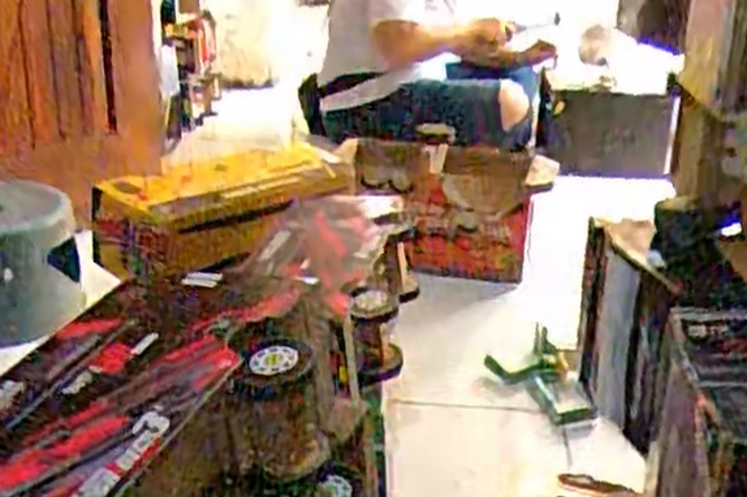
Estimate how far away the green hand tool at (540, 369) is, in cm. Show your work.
Edges: (489, 353), (565, 426)
Actual size across the line of sight ≈ 13.8 cm
Size in the image = √((565 - 489)² + (426 - 353)²) = 105 px
Focal length ≈ 950 px
Depth = focal length · actual size / size in the image = 950 · 13.8 / 105 = 124.9 cm
